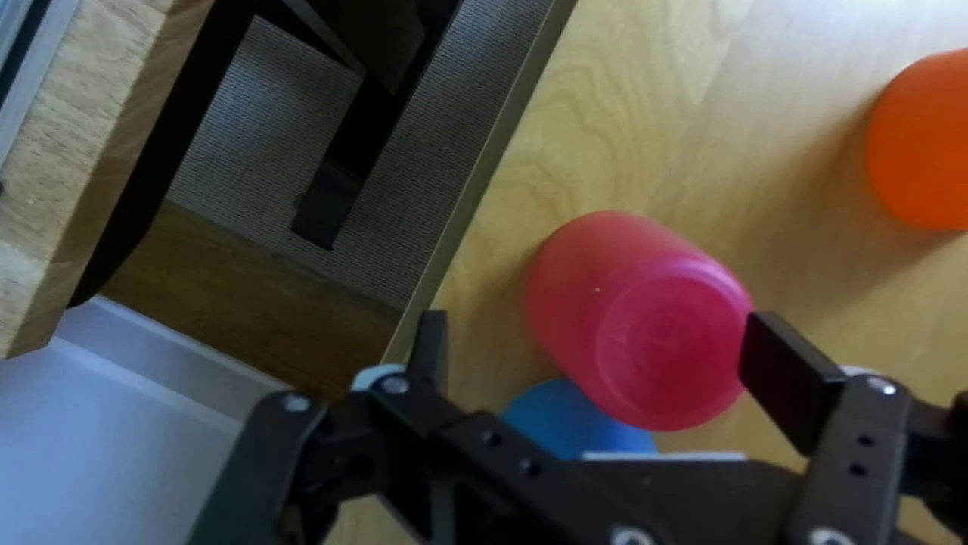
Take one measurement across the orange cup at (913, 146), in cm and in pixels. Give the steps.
Physical size ~ 6.8 cm
Edges: (913, 63), (913, 228)
Apparent size = 228 - 63 = 165 px
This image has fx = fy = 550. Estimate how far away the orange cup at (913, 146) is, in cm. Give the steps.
Depth = focal length * physical size / apparent size = 550 * 6.8 / 165 = 22.7 cm
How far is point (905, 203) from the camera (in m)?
0.230
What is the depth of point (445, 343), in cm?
15.1
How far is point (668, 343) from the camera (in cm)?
16.2
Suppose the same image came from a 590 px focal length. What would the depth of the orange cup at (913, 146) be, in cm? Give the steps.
Depth = focal length * physical size / apparent size = 590 * 6.8 / 165 = 24.3 cm
